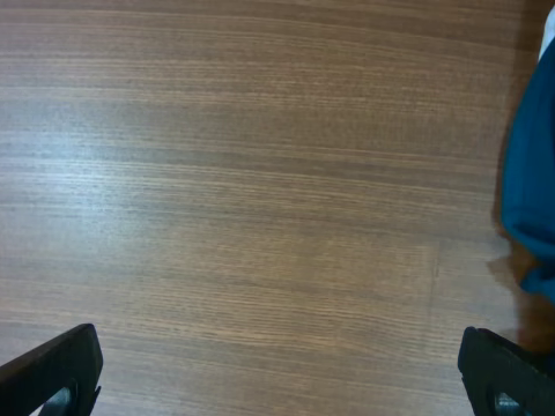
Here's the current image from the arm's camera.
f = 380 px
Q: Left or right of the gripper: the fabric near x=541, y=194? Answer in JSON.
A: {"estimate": "right"}
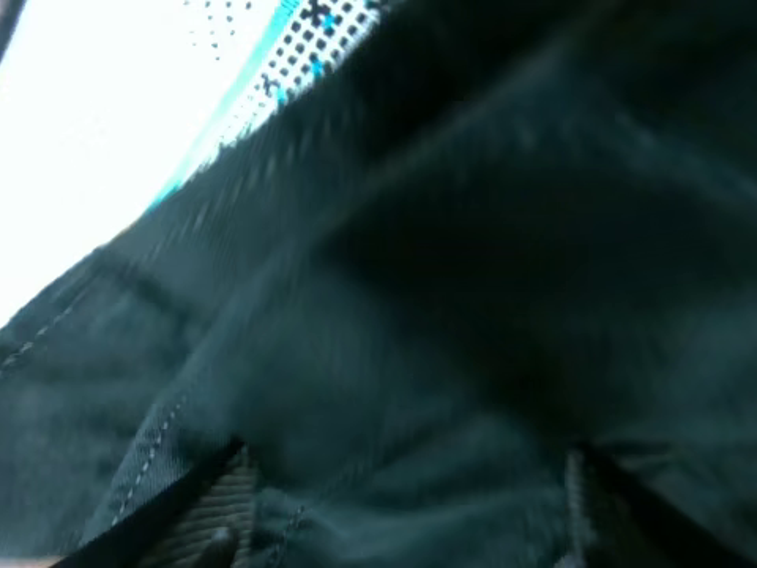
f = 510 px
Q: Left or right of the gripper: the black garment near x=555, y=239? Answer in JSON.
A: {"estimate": "right"}
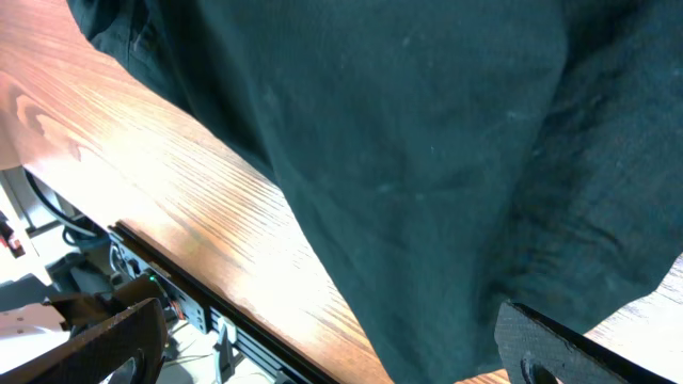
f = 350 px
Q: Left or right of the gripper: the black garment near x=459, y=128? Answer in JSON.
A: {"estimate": "right"}
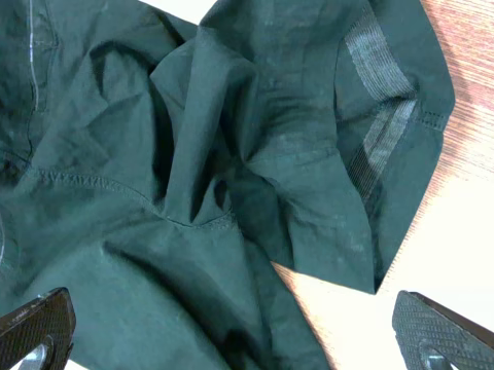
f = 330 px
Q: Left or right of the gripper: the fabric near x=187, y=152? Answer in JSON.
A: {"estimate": "left"}
